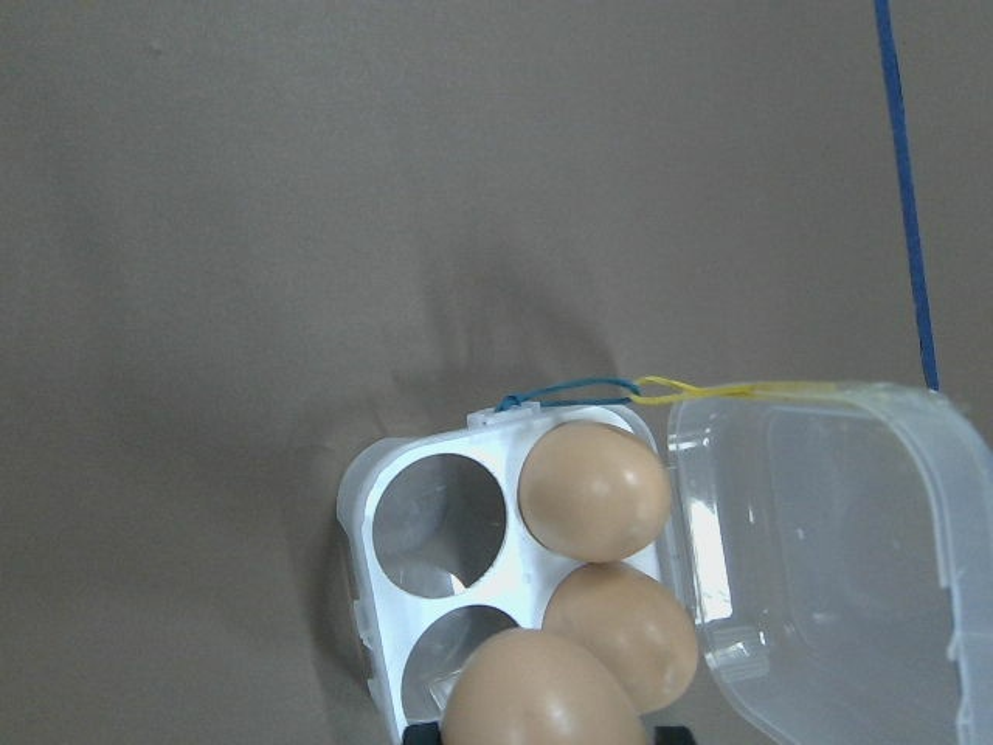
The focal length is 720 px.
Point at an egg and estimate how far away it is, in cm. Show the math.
Location: (529, 686)
Opposite edges: (455, 686), (619, 686)
Size in pixels = 619 − 455 = 164 px
True size ≈ 3.7 cm
Distance = focal length × true size ÷ size in pixels = 720 × 3.7 ÷ 164 = 16.2 cm
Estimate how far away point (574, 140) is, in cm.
27.0
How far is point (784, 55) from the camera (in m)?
0.314
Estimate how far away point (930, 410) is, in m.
0.165
